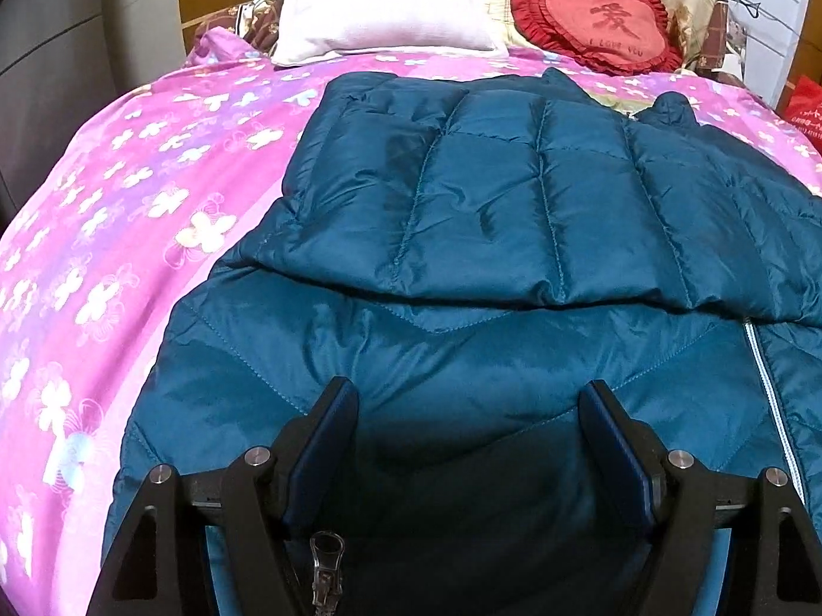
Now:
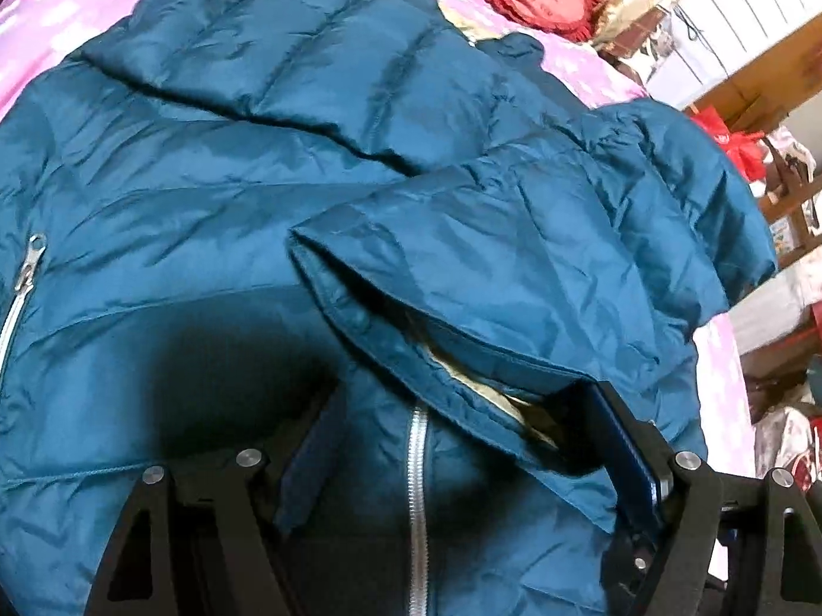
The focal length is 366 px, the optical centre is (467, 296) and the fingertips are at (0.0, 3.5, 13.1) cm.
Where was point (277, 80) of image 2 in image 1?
[558, 252]
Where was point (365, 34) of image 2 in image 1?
[581, 158]
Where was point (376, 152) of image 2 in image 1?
[697, 304]
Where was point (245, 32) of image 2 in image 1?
[467, 195]
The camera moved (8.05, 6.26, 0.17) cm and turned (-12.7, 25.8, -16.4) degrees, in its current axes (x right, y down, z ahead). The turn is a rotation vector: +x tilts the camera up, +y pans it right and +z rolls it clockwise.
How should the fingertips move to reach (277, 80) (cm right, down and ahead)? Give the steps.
Match in image 1: (558, 252)
Lens distortion: too large to triangulate
Depth by eye ≈ 15.3 cm
Right of the camera ≈ -10.3 cm
Down from the camera ≈ -11.7 cm
From the fingertips = (right, down, depth) - fingertips = (-10.3, -11.7, 15.3) - (0.0, 3.5, 13.1) = (-10.3, -15.2, 2.2) cm
Between the fingers? no
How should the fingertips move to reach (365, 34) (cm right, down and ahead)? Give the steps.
Match in image 1: (581, 158)
Lens distortion: too large to triangulate
Depth by eye ≈ 19.9 cm
Right of the camera ≈ -7.1 cm
Down from the camera ≈ -18.2 cm
From the fingertips = (right, down, depth) - fingertips = (-7.1, -18.2, 19.9) - (0.0, 3.5, 13.1) = (-7.1, -21.7, 6.8) cm
Between the fingers? no
